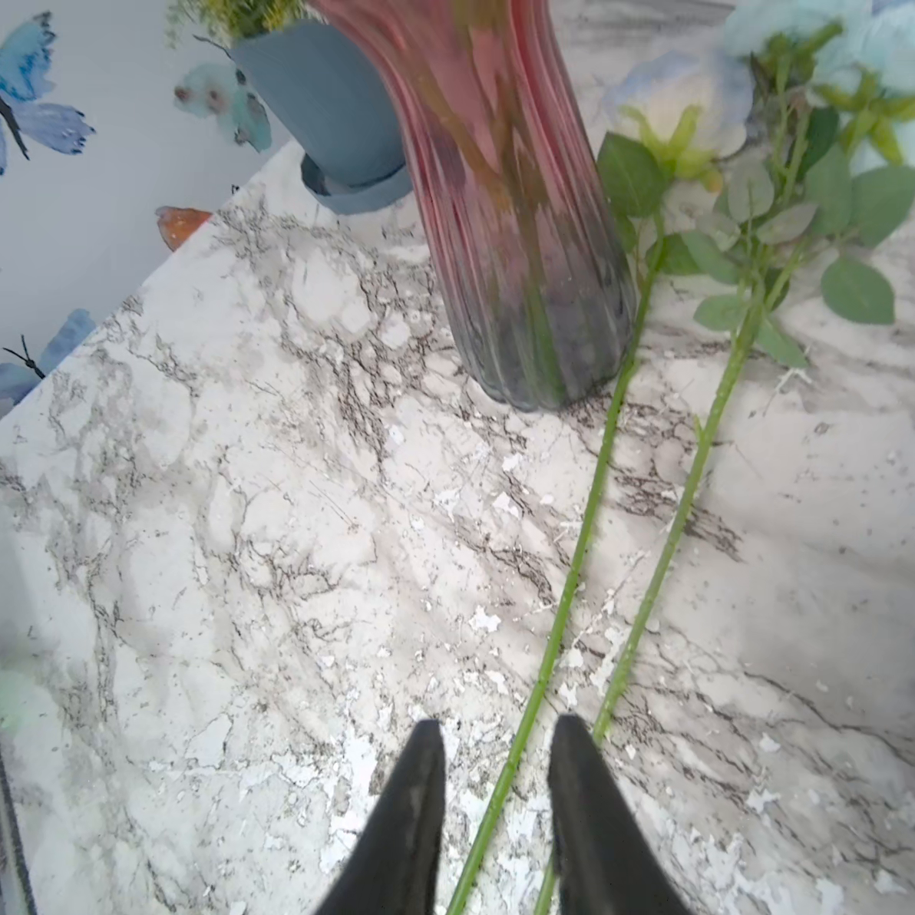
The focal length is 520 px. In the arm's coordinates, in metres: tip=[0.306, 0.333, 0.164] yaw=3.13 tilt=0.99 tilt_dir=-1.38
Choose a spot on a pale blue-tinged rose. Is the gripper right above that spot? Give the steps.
Pale blue-tinged rose: at (681, 81)
Going straight down, the gripper lands at: (586, 755)
Gap right in the picture ≈ 0.089 m
Gap up in the picture ≈ 0.324 m
Picture right, in the arm's axes = (cos(yaw), sin(yaw)) = (cos(3.13), sin(3.13)) = (-1.000, 0.012)
Picture up, in the arm's axes = (-sin(yaw), cos(yaw)) = (-0.012, -1.000)
Move = gap right · picture right + gap up · picture up = 0.089 · (-1.000, 0.012) + 0.324 · (-0.012, -1.000) = (-0.093, -0.323) m
Goal = tip + move = (0.306, 0.333) + (-0.093, -0.323) = (0.213, 0.010) m
Length of the move = √((-0.093)² + (-0.323)²) = 0.336 m
Lined up (within 0.02 m)? 0.336 ≥ 0.02, so no
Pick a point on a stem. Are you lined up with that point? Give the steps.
Stem: at (629, 362)
Going straight down, the gripper lands at: (586, 755)
Gap right in the picture ≈ 0.041 m
Gap up in the picture ≈ 0.187 m
Picture right, in the arm's axes = (cos(yaw), sin(yaw)) = (cos(3.13), sin(3.13)) = (-1.000, 0.012)
Picture up, in the arm's axes = (-sin(yaw), cos(yaw)) = (-0.012, -1.000)
Move = gap right · picture right + gap up · picture up = 0.041 · (-1.000, 0.012) + 0.187 · (-0.012, -1.000) = (-0.043, -0.187) m
Goal = tip + move = (0.306, 0.333) + (-0.043, -0.187) = (0.263, 0.146) m
Length of the move = √((-0.043)² + (-0.187)²) = 0.192 m
Lined up (within 0.02 m)? 0.192 ≥ 0.02, so no
